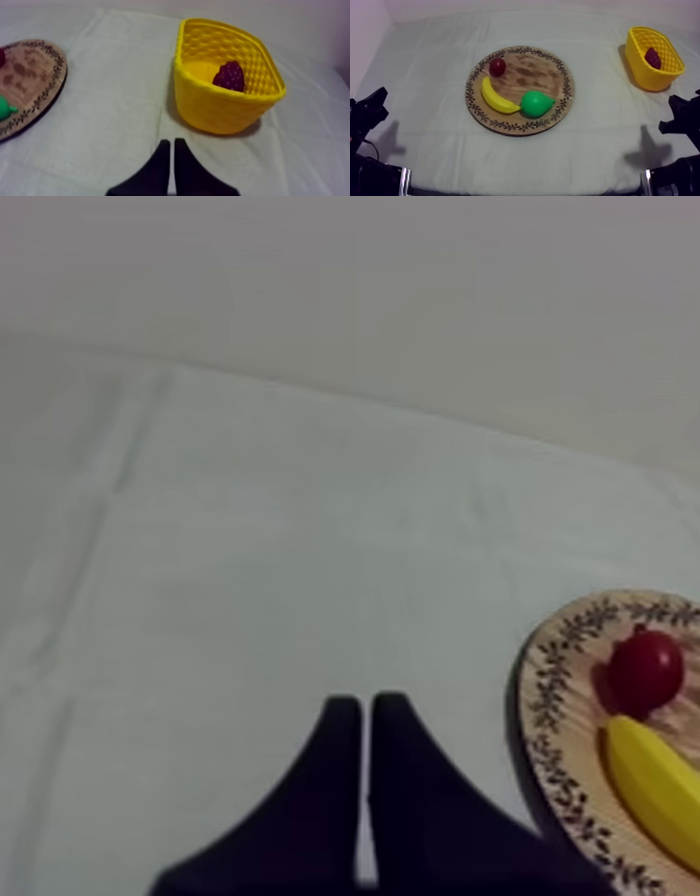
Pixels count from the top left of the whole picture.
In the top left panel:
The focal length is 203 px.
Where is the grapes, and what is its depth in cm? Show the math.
Pixel: (229, 76)
Endpoints: (219, 71), (244, 79)
Apparent size = sqrt((244 - 219)**2 + (79 - 71)**2) = 26 px
Physical size ~ 5.1 cm
Depth = focal length * physical size / apparent size = 203 * 5.1 / 26 = 39.8 cm
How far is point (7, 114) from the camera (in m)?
0.247
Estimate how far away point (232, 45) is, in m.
0.429
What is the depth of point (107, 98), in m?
0.337
